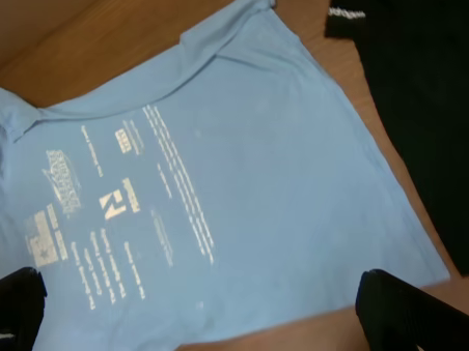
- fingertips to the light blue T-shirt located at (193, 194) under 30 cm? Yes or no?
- no
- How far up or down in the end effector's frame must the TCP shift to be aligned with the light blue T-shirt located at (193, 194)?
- 17.8 cm down
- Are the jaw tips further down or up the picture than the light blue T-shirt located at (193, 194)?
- down
